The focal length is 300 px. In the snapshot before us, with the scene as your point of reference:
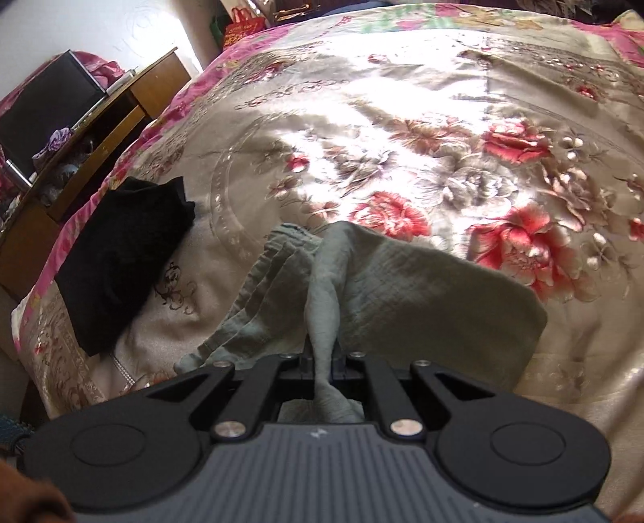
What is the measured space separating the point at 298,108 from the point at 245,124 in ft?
0.303

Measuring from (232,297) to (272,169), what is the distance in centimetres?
17.3

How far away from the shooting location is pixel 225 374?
79 millimetres

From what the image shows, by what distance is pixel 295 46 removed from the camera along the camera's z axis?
70.5 cm

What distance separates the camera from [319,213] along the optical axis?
0.292 meters

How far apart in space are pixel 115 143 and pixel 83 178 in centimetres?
20.9

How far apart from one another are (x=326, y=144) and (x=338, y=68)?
273mm

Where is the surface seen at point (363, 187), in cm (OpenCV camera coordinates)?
(4.8, -8.4, 29.8)

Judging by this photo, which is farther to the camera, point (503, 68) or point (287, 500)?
point (503, 68)

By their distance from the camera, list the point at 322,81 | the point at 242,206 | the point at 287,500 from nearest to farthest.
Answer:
the point at 287,500
the point at 242,206
the point at 322,81

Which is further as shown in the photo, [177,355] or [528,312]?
[177,355]

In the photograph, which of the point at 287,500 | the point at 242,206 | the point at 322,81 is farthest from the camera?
the point at 322,81

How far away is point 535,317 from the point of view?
14.0 cm

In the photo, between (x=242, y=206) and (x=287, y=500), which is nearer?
(x=287, y=500)

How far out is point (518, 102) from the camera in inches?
12.02

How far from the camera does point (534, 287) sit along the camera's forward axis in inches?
7.49

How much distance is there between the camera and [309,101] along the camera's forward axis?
442mm

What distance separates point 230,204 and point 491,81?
0.439 m

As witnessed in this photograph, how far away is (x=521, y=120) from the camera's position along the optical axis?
0.286 meters

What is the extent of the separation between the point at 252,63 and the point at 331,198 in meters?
0.700

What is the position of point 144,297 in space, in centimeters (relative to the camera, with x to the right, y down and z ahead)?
(-22.3, 3.7, 33.9)

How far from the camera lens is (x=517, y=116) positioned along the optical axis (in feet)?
0.957

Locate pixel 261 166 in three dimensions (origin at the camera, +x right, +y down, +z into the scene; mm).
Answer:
(-73, -135, 372)
